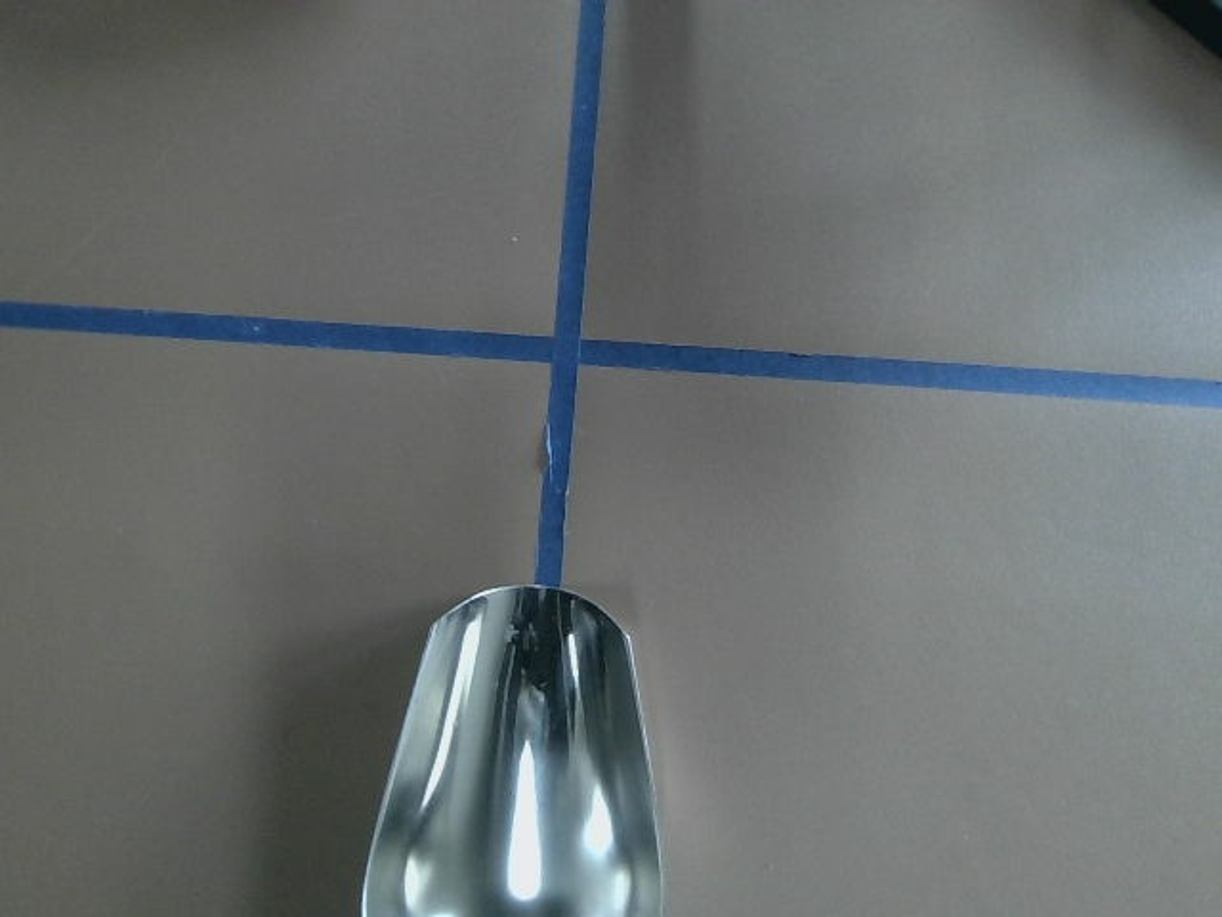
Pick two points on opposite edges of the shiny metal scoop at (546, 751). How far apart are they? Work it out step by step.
Real size ≈ 8.7 cm
Edge pixels: (398, 751), (646, 751)
Size in pixels = 646 - 398 = 248 px
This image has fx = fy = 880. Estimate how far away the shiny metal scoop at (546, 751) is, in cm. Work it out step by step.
Depth = focal length × real size / size in pixels = 880 × 8.7 / 248 = 30.9 cm
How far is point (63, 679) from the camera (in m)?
0.332
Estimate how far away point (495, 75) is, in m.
0.343
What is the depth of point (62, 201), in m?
0.342
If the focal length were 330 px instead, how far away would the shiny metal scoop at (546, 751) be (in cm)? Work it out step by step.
Depth = focal length × real size / size in pixels = 330 × 8.7 / 248 = 11.6 cm
